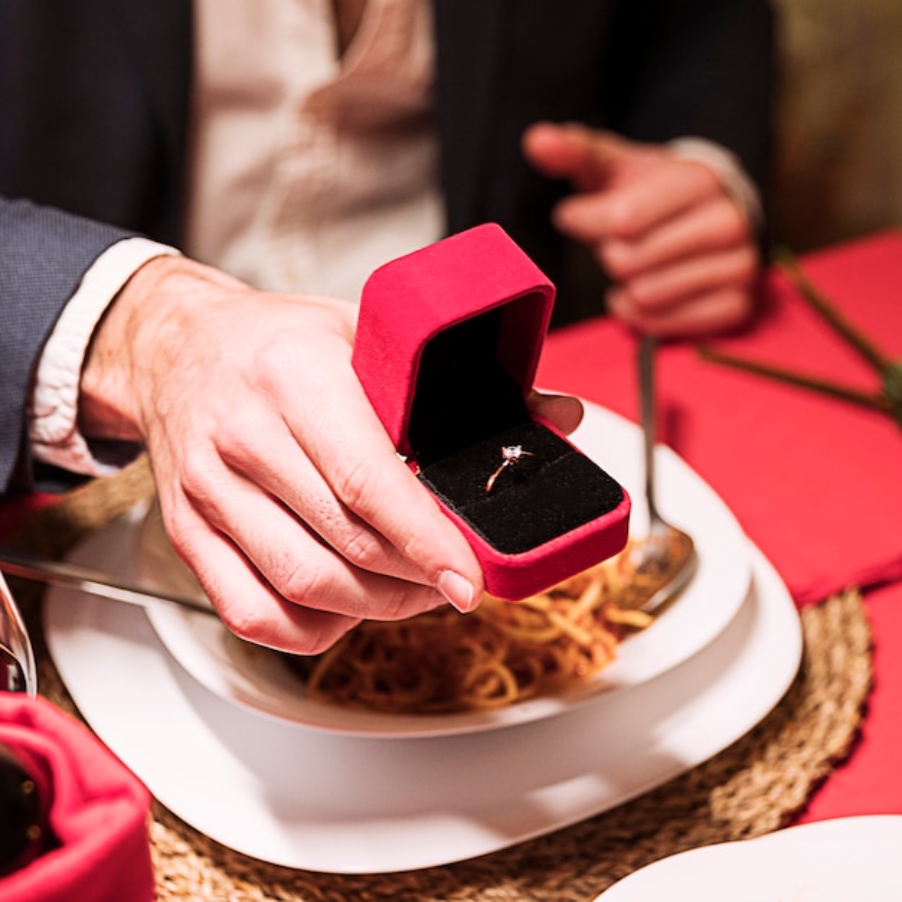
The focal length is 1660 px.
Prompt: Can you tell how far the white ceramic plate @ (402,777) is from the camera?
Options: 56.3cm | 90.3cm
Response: 56.3cm

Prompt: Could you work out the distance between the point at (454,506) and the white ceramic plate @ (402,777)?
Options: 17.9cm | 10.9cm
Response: 10.9cm

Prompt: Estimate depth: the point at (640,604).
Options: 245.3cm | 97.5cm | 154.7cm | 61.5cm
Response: 61.5cm

